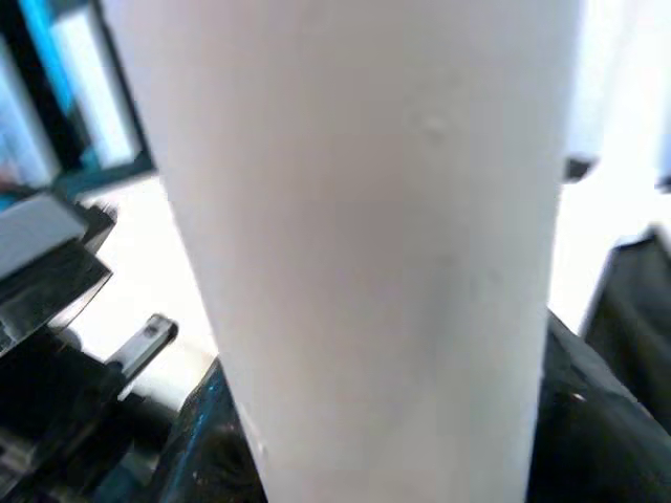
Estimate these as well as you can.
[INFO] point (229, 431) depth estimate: 5.7 cm.
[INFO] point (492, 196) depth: 4.6 cm.
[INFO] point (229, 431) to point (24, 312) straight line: 5.6 cm.
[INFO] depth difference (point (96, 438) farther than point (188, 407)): 5.3 cm.
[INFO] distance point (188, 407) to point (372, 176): 4.6 cm.
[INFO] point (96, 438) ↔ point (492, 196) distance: 12.4 cm.
